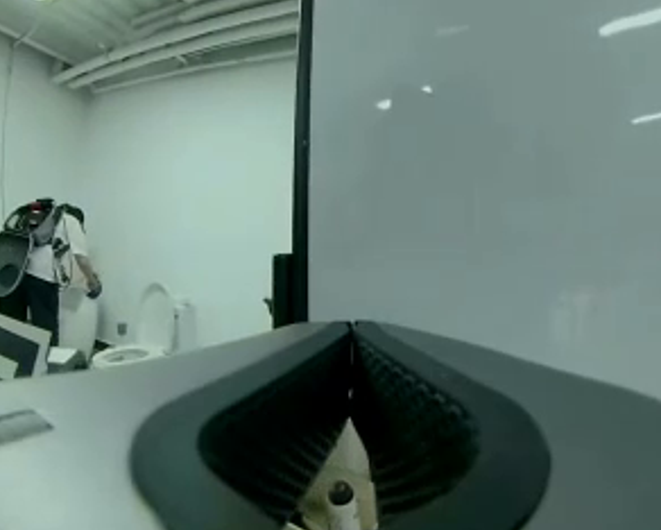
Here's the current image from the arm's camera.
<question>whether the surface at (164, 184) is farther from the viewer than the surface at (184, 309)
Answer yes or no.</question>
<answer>yes</answer>
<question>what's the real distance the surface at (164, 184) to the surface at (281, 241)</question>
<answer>1.20 m</answer>
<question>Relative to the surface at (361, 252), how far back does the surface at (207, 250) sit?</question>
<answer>2.39 m</answer>
